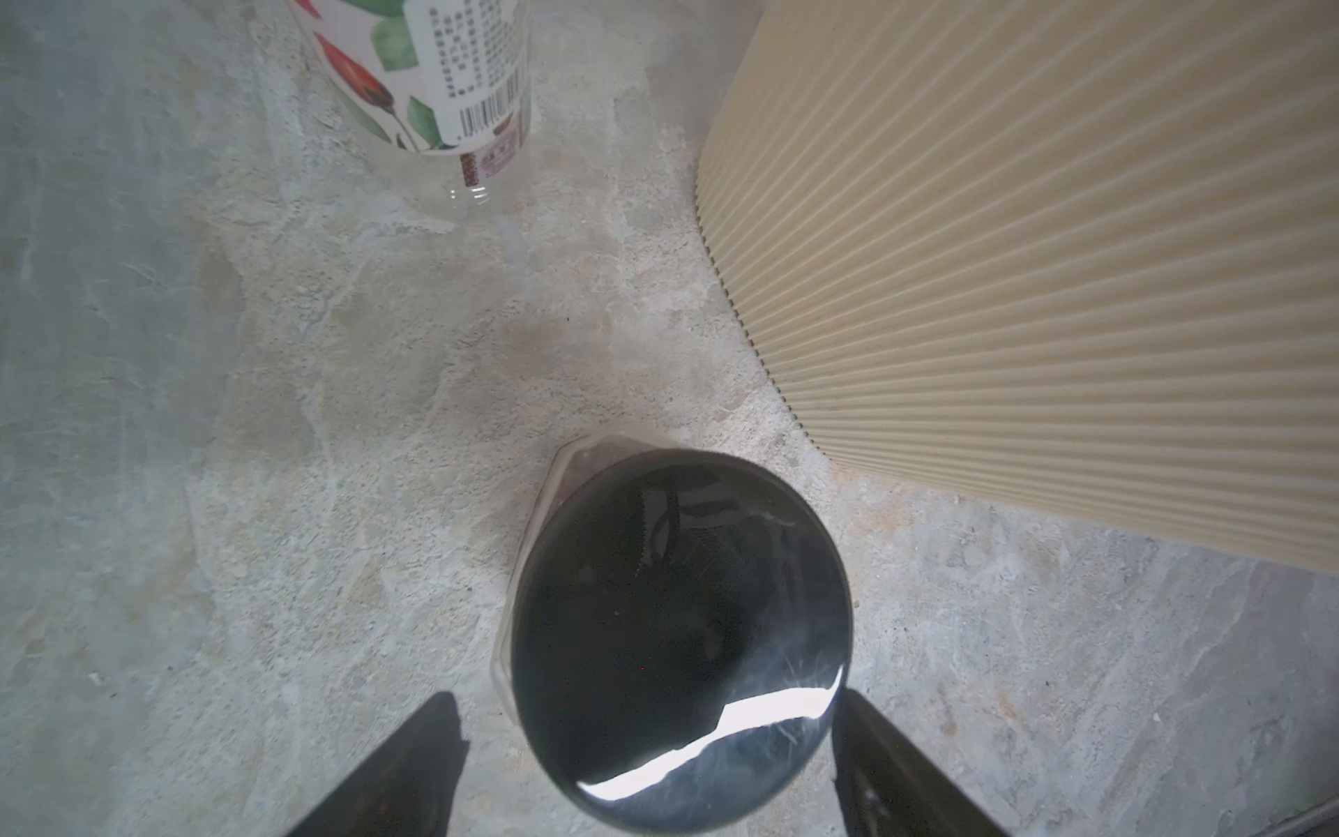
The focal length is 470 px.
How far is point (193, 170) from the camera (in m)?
0.18
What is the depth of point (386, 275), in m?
0.19
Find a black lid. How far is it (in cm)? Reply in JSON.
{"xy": [681, 646], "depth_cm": 9.7}
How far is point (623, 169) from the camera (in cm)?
21.7
